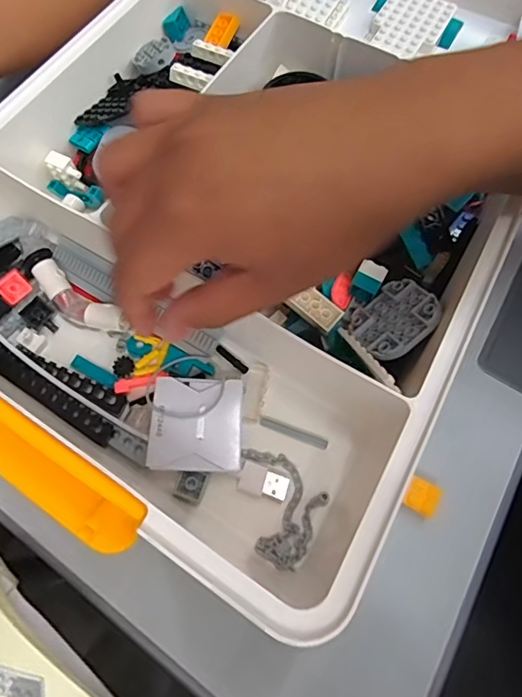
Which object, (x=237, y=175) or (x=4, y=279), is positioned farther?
(x=4, y=279)

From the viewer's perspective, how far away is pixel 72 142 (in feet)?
1.11

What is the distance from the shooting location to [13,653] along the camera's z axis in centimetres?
24.9

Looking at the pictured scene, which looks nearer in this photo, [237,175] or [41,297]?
[237,175]

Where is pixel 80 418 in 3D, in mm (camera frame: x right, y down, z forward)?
(-101, 36, 294)

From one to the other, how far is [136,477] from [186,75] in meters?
0.26

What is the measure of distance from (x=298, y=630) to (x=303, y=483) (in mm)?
90

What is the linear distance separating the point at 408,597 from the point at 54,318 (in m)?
0.25

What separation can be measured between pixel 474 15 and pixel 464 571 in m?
0.37

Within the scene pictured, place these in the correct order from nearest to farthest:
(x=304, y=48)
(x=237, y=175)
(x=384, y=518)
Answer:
(x=237, y=175), (x=384, y=518), (x=304, y=48)

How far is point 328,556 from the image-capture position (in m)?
0.29

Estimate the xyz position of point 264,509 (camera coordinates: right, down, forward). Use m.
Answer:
(0.001, 0.081, 0.293)

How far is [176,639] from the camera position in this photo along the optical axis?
0.957 feet

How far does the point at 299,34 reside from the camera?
0.33 metres

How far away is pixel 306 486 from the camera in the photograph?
0.30m

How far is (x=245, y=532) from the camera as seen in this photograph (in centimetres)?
28.9

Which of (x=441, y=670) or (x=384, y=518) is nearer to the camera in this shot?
(x=384, y=518)

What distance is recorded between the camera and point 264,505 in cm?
29.4

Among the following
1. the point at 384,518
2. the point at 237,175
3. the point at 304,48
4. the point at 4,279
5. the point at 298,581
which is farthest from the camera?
the point at 304,48

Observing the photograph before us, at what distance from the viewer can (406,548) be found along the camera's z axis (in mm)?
310

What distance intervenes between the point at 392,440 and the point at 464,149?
18.1 cm

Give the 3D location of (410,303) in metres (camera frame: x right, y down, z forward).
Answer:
(0.085, -0.028, 0.297)

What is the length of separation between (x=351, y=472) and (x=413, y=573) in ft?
0.20
